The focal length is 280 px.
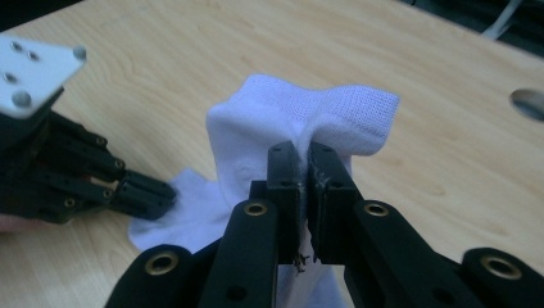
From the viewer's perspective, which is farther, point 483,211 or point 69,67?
point 483,211

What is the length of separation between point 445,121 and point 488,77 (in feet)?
0.322

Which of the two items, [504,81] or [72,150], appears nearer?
[72,150]

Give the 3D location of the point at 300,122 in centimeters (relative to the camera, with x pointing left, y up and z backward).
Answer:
(-1.2, 1.3, -10.9)

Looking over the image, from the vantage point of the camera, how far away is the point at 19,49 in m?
0.136

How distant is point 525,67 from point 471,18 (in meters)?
1.723

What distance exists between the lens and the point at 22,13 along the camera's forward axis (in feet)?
1.353

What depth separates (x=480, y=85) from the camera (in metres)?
0.311

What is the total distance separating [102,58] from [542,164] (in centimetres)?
47.9

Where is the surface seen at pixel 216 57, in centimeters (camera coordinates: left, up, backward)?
(6.6, 11.9, -33.8)

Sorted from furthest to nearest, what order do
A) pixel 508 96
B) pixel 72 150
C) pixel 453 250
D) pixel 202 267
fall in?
1. pixel 508 96
2. pixel 453 250
3. pixel 72 150
4. pixel 202 267

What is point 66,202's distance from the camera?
17.3 centimetres

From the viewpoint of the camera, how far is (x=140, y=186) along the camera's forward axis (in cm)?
20.2

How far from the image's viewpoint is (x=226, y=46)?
34.9cm

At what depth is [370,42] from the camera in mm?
354

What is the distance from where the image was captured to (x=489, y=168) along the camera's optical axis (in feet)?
0.820

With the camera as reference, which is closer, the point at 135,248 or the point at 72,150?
the point at 72,150

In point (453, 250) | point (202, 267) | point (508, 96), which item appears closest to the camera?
point (202, 267)

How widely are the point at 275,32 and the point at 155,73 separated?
0.161 meters

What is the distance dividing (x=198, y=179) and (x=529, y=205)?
0.278 metres

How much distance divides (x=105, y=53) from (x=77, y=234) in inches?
9.18

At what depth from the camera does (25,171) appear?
15.9 cm

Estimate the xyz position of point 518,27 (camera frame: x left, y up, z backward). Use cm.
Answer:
(-131.2, 67.3, -146.6)
